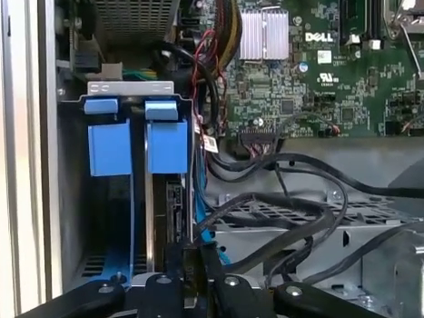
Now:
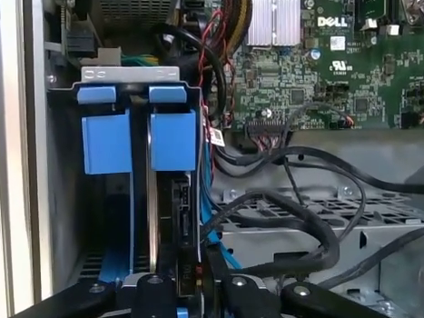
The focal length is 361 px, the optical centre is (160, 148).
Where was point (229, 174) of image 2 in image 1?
[223, 179]
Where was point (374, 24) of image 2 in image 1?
[357, 40]
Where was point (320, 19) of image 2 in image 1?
[308, 35]
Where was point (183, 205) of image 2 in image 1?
[177, 204]
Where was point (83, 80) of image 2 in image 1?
[89, 93]
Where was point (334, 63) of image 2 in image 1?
[321, 75]
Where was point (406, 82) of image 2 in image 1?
[389, 92]
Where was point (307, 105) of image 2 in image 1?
[296, 115]
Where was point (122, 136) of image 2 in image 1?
[123, 143]
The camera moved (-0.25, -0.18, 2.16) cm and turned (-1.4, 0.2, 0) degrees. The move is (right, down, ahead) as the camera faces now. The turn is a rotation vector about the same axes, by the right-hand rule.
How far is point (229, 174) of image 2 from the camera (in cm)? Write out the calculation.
In image 1: (223, 179)
Lens distortion: small
With the camera's turn undone = (223, 179) rotated by (1.4, -0.2, 0) degrees = (222, 170)
Parallax in x = 222 − 229 = -7 px, too small to triangulate
Depth by eye ≈ 32.1 cm
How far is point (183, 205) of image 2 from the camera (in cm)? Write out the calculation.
In image 1: (177, 204)
Lens distortion: small
With the camera's turn undone = (177, 204) rotated by (1.4, -0.2, 0) degrees = (176, 195)
Parallax in y = 195 − 205 = -10 px
Pixels from centre = 195 − 148 = 47 px
Depth = (focal length × move down − pixels from centre × move ahead) / parallax = (361 × (-0.18) − 47 × 2.16) / (-10) = (-64.98 − 101.52) / (-10) = -166.5 / (-10) = 16.6 cm
